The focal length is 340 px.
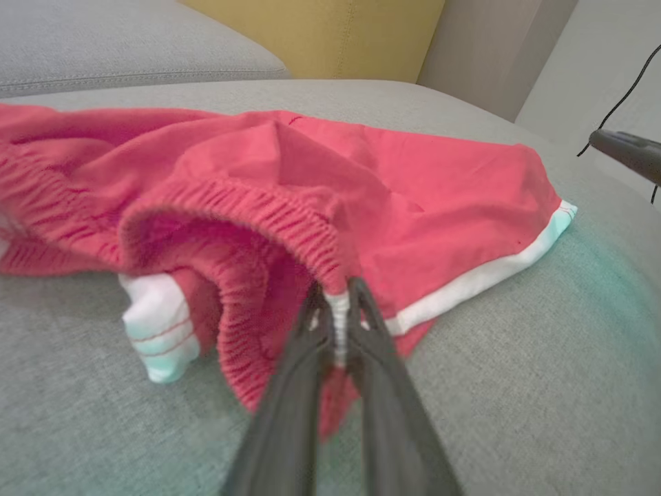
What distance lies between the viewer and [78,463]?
0.089 metres

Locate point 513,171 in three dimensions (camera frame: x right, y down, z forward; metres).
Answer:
(0.132, -0.055, 0.238)

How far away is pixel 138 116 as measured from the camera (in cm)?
15.6

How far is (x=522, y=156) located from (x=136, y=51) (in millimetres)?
500

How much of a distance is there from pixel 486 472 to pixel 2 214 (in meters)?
0.198

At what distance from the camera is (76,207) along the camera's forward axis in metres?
0.117

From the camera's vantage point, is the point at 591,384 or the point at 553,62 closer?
the point at 591,384

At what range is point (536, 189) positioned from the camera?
247 millimetres

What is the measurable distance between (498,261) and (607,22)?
0.974 metres

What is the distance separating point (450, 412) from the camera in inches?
5.19

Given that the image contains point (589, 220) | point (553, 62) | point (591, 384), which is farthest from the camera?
point (553, 62)

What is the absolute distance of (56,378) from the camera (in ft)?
0.334

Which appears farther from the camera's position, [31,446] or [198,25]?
[198,25]

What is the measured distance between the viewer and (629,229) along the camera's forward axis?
32.1 centimetres

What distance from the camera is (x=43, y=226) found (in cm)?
11.1

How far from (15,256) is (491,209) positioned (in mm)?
234

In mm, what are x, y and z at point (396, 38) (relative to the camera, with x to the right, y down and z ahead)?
(130, -415, 670)
